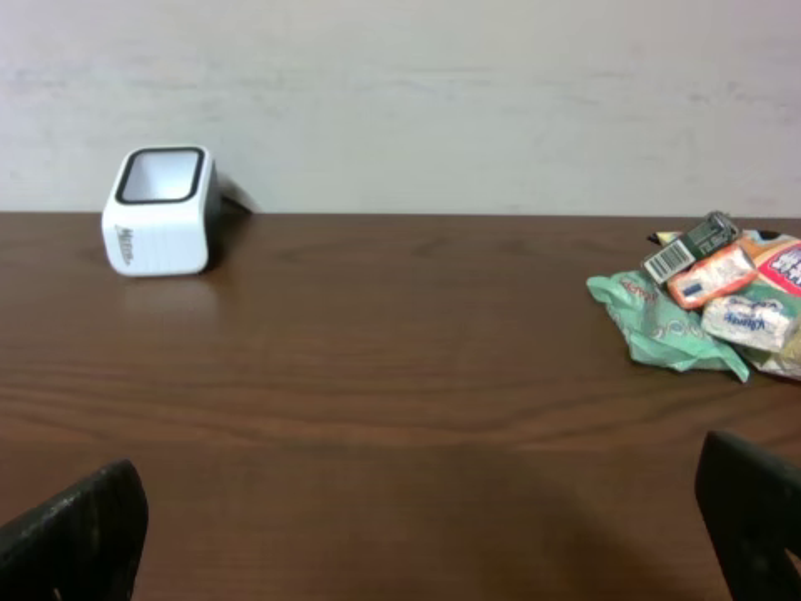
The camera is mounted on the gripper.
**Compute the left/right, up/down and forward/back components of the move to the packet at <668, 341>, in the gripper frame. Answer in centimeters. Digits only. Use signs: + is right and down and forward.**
(+17.7, +10.8, +25.1)

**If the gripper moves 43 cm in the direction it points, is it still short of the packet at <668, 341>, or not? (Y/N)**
N

